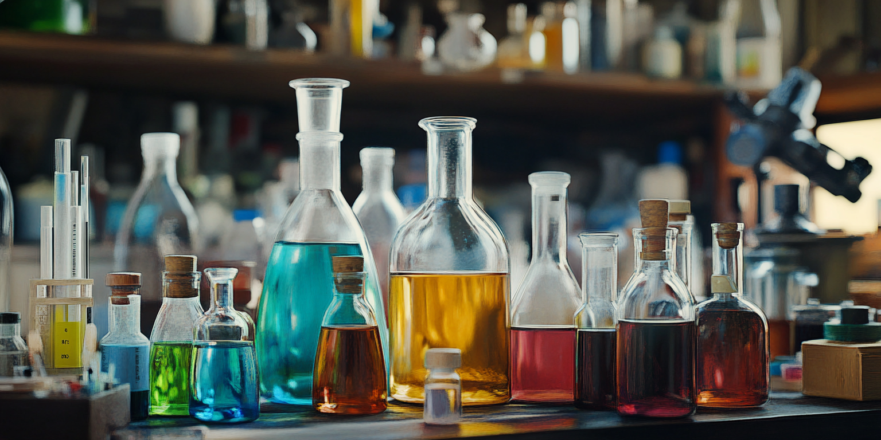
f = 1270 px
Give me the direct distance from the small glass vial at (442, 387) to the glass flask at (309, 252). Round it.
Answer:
0.16 m
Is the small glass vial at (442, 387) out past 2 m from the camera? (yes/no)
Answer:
no
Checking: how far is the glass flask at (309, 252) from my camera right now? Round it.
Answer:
0.98 m
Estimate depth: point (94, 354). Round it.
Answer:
0.90 m
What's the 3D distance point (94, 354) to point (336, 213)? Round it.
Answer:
0.21 m
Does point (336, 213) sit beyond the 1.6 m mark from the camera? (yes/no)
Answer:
no
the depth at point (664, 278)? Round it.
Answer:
0.91 m
